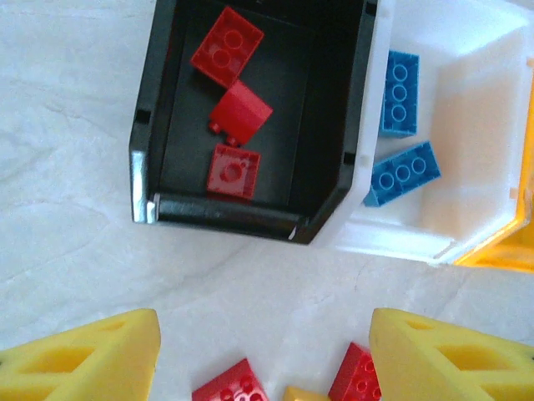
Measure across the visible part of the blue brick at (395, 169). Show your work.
Actual size ≈ 3.2 cm
Edge pixels: (389, 157), (406, 192)
Apparent size = √((406 − 389)² + (192 − 157)²) = 39 px
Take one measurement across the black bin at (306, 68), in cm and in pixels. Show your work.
Actual size ≈ 12.0 cm
Edge pixels: (139, 95), (359, 124)
Apparent size = √((359 − 139)² + (124 − 95)²) = 222 px
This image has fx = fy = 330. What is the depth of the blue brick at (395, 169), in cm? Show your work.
Distance = focal length × actual size ÷ apparent size = 330 × 3.2 ÷ 39 = 27.1 cm
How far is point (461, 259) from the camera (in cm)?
25.1
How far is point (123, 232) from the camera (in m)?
0.232
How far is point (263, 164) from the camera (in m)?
0.252
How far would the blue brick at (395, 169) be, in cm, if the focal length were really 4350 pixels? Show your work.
Distance = focal length × actual size ÷ apparent size = 4350 × 3.2 ÷ 39 = 356.9 cm
